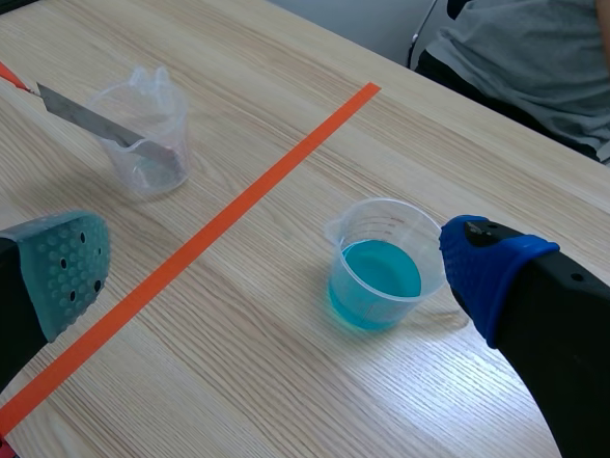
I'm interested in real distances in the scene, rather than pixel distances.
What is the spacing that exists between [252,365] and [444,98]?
42.0 cm

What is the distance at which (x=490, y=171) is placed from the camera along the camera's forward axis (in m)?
0.473

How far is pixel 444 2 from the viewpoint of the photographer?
2.944ft

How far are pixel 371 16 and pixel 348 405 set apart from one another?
3.090ft

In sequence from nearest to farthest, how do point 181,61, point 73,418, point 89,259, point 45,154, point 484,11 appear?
point 89,259 < point 73,418 < point 45,154 < point 181,61 < point 484,11

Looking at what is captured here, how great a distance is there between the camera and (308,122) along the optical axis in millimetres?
502

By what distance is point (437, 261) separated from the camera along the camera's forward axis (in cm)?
33.2

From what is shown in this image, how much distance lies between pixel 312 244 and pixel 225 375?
146 mm

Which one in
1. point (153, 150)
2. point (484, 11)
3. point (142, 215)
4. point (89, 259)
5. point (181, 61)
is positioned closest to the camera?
point (89, 259)

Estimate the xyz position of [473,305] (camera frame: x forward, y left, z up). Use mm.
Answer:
(100, -42, -19)

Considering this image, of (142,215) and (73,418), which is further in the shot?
(142,215)

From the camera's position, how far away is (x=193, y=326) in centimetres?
35.8

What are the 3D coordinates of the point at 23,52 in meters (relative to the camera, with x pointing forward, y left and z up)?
(0.546, 0.383, 0.240)

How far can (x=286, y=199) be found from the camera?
1.432ft

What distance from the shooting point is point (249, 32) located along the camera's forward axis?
23.52 inches

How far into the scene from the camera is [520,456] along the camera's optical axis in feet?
1.031

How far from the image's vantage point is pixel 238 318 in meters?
0.364

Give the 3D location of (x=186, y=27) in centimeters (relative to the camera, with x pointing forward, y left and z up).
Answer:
(59.7, 17.7, 30.0)

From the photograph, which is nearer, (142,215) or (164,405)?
(164,405)

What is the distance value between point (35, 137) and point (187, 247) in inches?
9.50

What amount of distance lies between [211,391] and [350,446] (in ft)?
0.386

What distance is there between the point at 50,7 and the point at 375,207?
1.989ft

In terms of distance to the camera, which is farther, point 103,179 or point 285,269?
point 103,179
